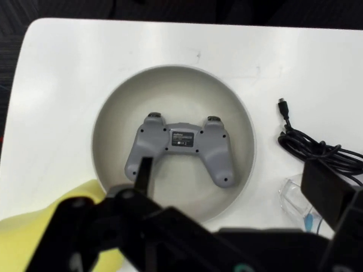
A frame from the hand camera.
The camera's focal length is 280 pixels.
Please report the distance between the lens and the white table at (55,94). approx. 0.421 meters
Is the spot at pixel (11,39) at less than 2 meters from the camera? Answer yes or no. yes
what depth is the shallow beige dish at (176,94) at approx. 0.407 meters
Report the depth value at the gaming console at (181,140). approx. 0.383 meters
What margin of depth does the spot at pixel (296,14) have over the spot at pixel (346,60)? approx. 0.735 meters
how far apart the white table at (55,94) and the spot at pixel (9,21) approx. 1.032 meters
Report the depth value at the spot at pixel (295,237). approx. 0.094 meters
How much distance separates the camera from the spot at pixel (9,21)? approx. 1.184 meters
